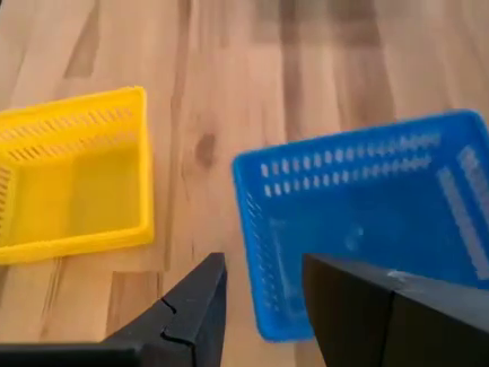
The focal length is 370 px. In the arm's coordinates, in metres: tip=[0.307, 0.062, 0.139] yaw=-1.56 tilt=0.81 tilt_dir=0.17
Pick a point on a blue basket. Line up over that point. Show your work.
Blue basket: at (394, 197)
Going straight down, the gripper lands at: (284, 325)
Error right in the image ≈ 0.083 m
Error up in the image ≈ 0.086 m
Image right, in the arm's axes = (cos(yaw), sin(yaw)) = (cos(-1.56), sin(-1.56)) = (0.011, -1.000)
Image up, in the arm's axes = (-sin(yaw), cos(yaw)) = (1.000, 0.011)
Move = error right × image right + error up × image up = 0.083 × (0.011, -1.000) + 0.086 × (1.000, 0.011) = (0.087, -0.082) m
Goal = tip + move = (0.307, 0.062) + (0.087, -0.082) = (0.394, -0.020) m
Distance to move = √(0.087² + (-0.082)²) = 0.120 m
Lined up already (within 0.02 m)? 0.120 ≥ 0.02, so no
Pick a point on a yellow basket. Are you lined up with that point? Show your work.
Yellow basket: at (45, 190)
Going straight down, the gripper lands at: (284, 325)
Error right in the image ≈ -0.192 m
Error up in the image ≈ 0.109 m
Image right, in the arm's axes = (cos(yaw), sin(yaw)) = (cos(-1.56), sin(-1.56)) = (0.011, -1.000)
Image up, in the arm's axes = (-sin(yaw), cos(yaw)) = (1.000, 0.011)
Move = error right × image right + error up × image up = -0.192 × (0.011, -1.000) + 0.109 × (1.000, 0.011) = (0.107, 0.193) m
Goal = tip + move = (0.307, 0.062) + (0.107, 0.193) = (0.414, 0.255) m
Distance to move = √(0.107² + 0.193²) = 0.221 m
Lined up (within 0.02 m)? 0.221 ≥ 0.02, so no
